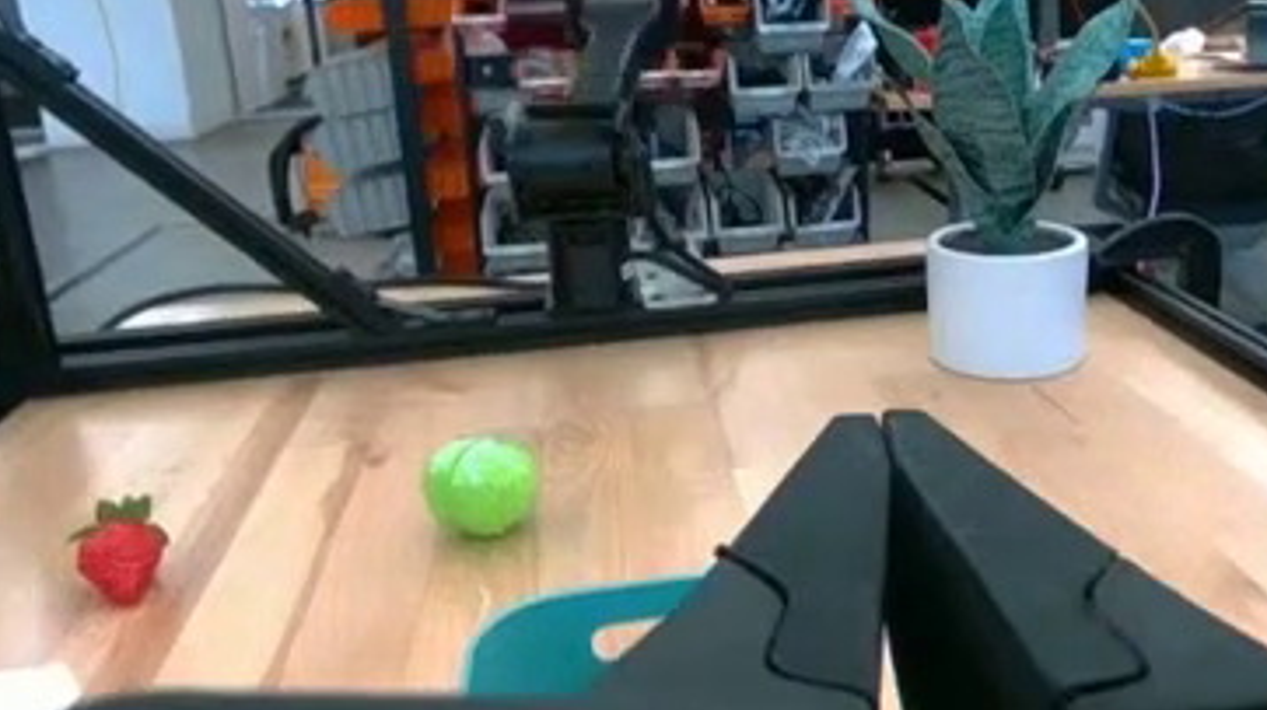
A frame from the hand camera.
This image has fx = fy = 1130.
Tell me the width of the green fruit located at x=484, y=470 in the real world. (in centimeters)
4.9 cm
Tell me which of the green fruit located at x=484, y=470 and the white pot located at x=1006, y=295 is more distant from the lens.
the white pot
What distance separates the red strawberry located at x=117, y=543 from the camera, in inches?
18.6 in
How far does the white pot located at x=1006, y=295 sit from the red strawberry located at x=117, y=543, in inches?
18.1 in
